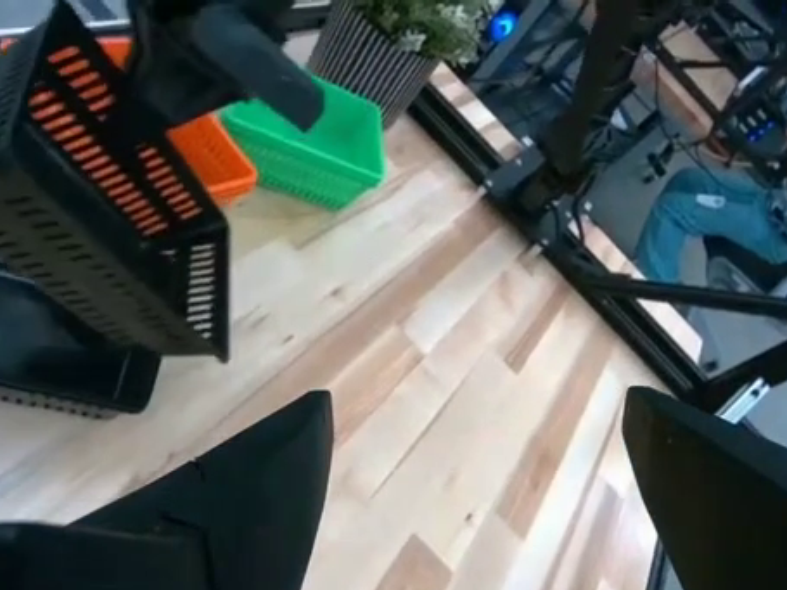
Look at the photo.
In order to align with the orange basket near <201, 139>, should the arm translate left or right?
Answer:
left
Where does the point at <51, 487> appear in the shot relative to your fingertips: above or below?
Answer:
below
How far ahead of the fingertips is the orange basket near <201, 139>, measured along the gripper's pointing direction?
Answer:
15.4 in
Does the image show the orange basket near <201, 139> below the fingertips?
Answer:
no
